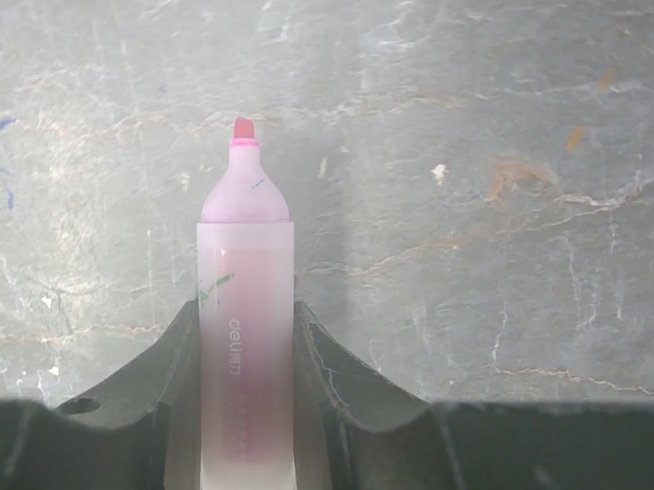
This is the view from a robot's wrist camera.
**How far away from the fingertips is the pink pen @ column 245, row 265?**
approximately 1.1 in

